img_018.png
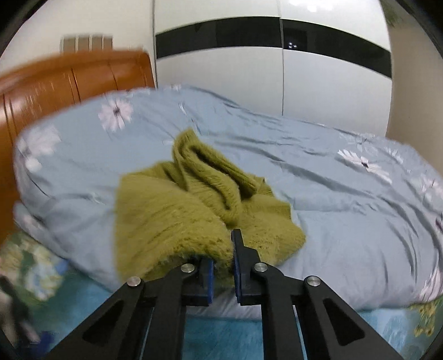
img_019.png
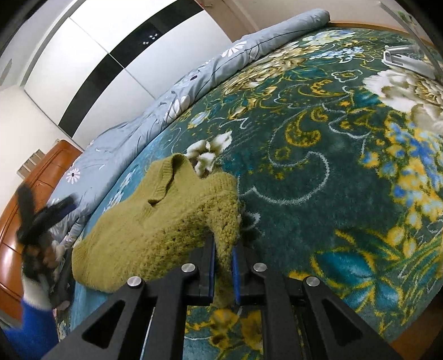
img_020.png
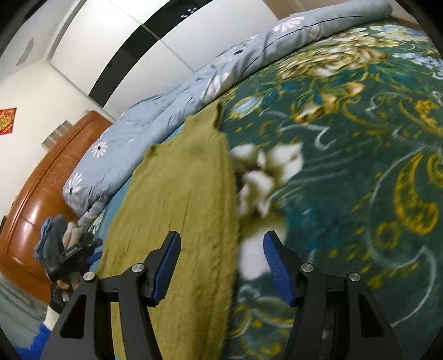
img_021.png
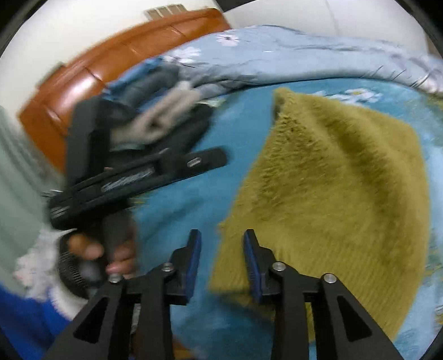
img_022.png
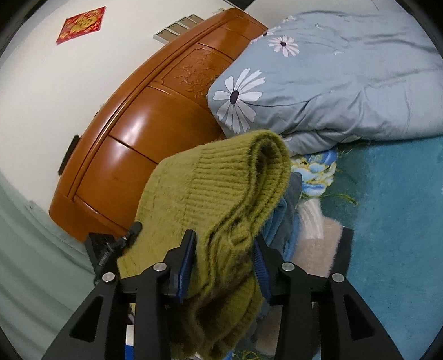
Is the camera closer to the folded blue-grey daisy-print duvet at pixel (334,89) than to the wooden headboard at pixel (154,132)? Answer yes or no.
Yes.
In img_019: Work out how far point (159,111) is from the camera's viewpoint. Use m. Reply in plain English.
As far as I can tell, point (159,111) is 0.595 m from the camera.
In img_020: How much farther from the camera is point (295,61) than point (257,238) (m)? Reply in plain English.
The depth of point (295,61) minus the depth of point (257,238) comes out to 0.153 m.
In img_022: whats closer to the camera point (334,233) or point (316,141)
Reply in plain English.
Between point (334,233) and point (316,141), the one closer to the camera is point (334,233).
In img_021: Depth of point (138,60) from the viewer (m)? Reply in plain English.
Point (138,60) appears at a camera distance of 0.668 m.
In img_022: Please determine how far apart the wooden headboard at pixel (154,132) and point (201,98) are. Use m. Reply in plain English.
Measured point to point, the wooden headboard at pixel (154,132) and point (201,98) are 0.241 m apart.
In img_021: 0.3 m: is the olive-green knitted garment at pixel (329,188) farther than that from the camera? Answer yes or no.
No.
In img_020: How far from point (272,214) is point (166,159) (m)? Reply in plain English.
Measured in 3D, the distance from point (166,159) to point (272,214) is 0.304 m.
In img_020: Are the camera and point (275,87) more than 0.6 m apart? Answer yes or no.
No.
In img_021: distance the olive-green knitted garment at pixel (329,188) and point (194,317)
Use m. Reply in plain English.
distance from the olive-green knitted garment at pixel (329,188) to point (194,317) is roughly 0.188 m
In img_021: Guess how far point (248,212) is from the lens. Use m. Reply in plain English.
Point (248,212) is at a depth of 0.144 m.
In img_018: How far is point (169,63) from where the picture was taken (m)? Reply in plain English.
The depth of point (169,63) is 1.230 m.
